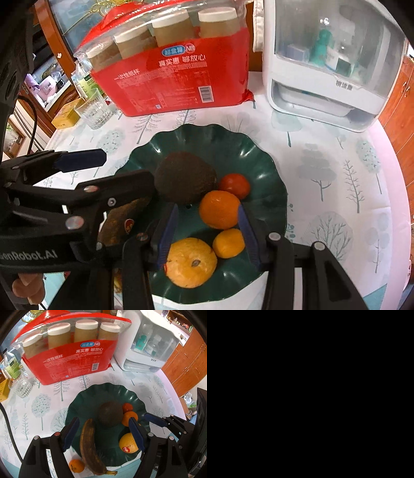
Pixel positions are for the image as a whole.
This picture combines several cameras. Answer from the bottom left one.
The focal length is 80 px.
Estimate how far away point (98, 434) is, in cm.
19.4
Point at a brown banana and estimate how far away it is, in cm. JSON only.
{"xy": [89, 447], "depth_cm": 14.4}
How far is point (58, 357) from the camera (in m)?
0.157
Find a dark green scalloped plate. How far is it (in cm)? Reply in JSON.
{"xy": [103, 392], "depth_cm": 24.5}
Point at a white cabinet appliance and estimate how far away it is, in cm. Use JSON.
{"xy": [148, 348], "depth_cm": 23.3}
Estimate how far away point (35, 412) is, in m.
0.190
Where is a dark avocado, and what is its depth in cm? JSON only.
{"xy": [110, 413], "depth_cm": 17.2}
